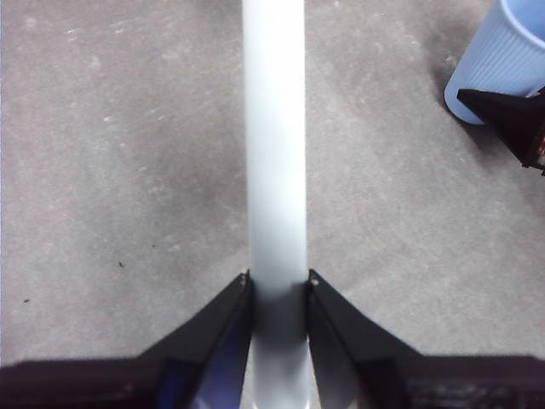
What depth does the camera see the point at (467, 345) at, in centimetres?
31.3 cm.
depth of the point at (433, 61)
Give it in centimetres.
40.6 cm.
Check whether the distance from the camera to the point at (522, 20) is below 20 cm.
No.
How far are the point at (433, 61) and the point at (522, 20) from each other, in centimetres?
roughly 9.8 cm
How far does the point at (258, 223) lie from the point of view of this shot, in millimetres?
Close to 117 mm.
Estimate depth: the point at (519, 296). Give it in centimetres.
Maybe 32.9 cm.
